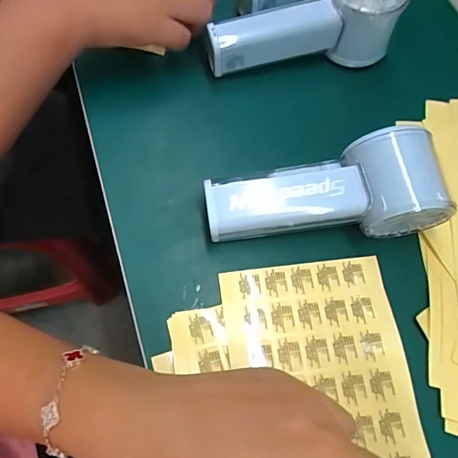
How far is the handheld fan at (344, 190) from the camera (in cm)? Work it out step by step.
Endpoints: (209, 236), (440, 168)
Real size ≈ 15.6 cm
Apparent size = √((440 − 209)² + (236 − 168)²) = 241 px
Focal length ≈ 410 px
Distance from the camera = focal length × real size ÷ apparent size = 410 × 15.6 ÷ 241 = 26.5 cm
